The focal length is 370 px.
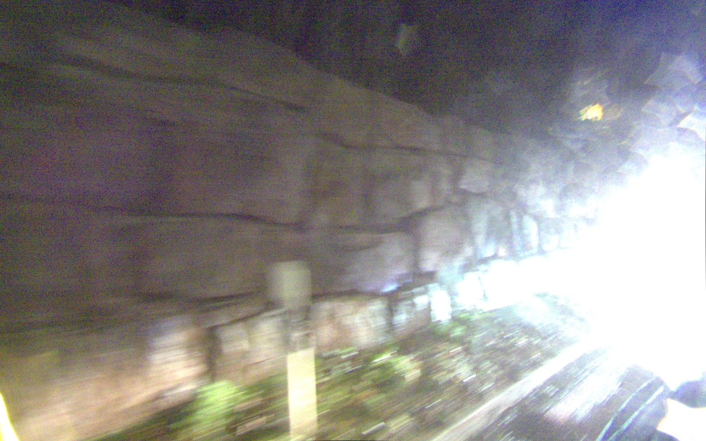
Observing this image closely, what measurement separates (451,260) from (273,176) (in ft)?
7.97

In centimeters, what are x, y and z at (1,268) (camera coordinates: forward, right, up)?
(174, -165, -24)

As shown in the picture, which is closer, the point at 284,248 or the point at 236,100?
the point at 236,100

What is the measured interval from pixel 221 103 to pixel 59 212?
1.14 meters

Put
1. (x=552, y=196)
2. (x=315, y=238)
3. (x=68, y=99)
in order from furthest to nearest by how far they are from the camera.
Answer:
(x=552, y=196) → (x=315, y=238) → (x=68, y=99)

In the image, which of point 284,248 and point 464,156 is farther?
point 464,156

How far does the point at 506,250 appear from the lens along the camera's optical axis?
5.10 meters

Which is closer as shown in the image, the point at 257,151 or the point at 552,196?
the point at 257,151

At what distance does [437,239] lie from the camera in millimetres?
4079

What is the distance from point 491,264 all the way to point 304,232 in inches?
117

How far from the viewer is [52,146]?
1919 mm

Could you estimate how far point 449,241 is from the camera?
4.21m

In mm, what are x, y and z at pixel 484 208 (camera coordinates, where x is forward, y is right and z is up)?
(4753, 1768, 91)

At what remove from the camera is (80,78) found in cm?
201

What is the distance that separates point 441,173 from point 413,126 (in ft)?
2.15

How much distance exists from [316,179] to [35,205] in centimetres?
181

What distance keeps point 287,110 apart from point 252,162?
503 millimetres

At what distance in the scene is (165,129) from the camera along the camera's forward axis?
91.9 inches

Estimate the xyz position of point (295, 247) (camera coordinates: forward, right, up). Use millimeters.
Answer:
(2855, -411, -231)

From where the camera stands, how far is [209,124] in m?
2.46

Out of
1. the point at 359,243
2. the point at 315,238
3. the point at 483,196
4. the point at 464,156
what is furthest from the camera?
the point at 483,196

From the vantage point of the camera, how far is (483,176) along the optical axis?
4866 mm

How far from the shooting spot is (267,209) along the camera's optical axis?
271cm
